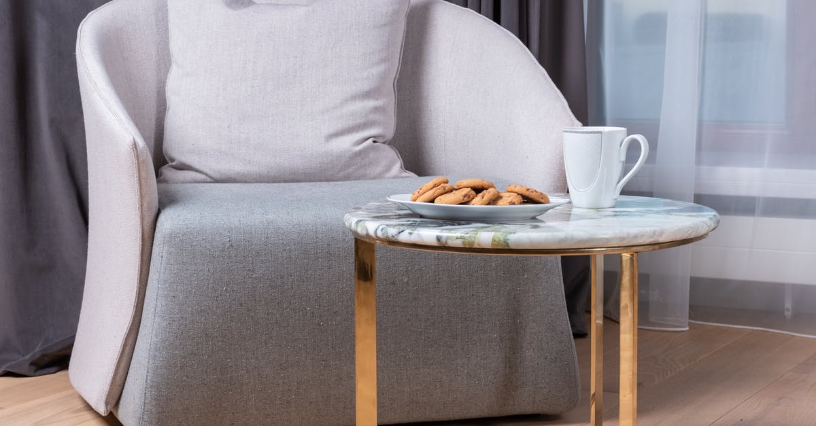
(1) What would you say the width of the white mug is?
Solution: 0.10 m
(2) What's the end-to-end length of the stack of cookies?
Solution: 0.16 m
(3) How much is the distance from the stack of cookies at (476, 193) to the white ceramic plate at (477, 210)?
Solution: 0.05 m
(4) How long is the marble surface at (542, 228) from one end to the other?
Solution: 0.40 m
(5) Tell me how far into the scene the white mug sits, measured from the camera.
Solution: 1.64 m
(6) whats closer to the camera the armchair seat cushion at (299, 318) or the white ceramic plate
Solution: the white ceramic plate
